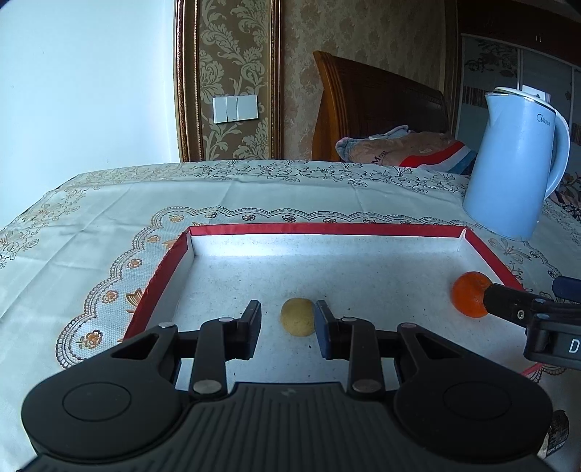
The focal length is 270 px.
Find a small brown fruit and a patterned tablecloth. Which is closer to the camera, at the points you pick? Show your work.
Small brown fruit: pixel (297, 318), depth ≈ 18.8 cm
Patterned tablecloth: pixel (254, 196), depth ≈ 41.2 cm
Depths: 18.8 < 41.2
Closer to the camera: small brown fruit
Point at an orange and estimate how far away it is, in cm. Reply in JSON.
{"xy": [466, 294], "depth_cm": 19.8}
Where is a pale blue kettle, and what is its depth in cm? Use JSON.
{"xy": [515, 171], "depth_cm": 29.4}
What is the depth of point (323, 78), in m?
1.033
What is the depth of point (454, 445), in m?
0.035
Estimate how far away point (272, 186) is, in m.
0.444
